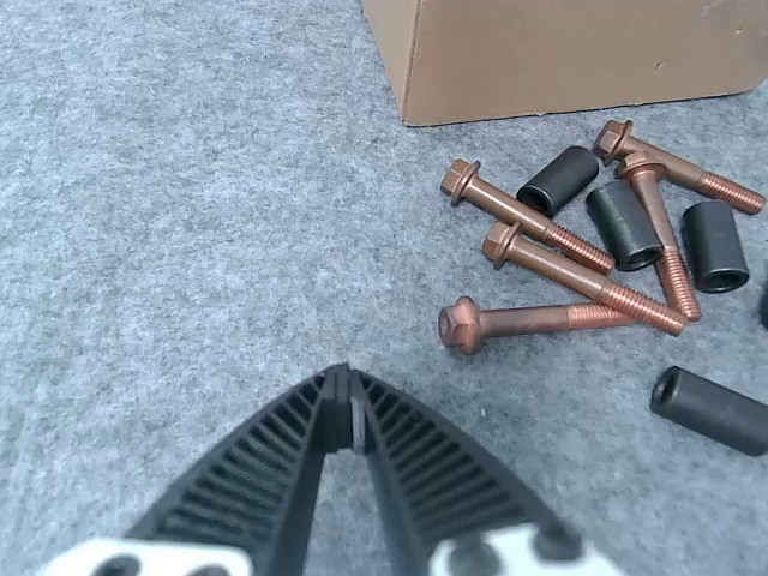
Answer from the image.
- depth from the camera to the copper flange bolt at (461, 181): 22.0 centimetres
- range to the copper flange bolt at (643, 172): 22.9 centimetres
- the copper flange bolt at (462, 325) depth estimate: 18.2 centimetres
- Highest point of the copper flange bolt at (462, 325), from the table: 1.8 centimetres
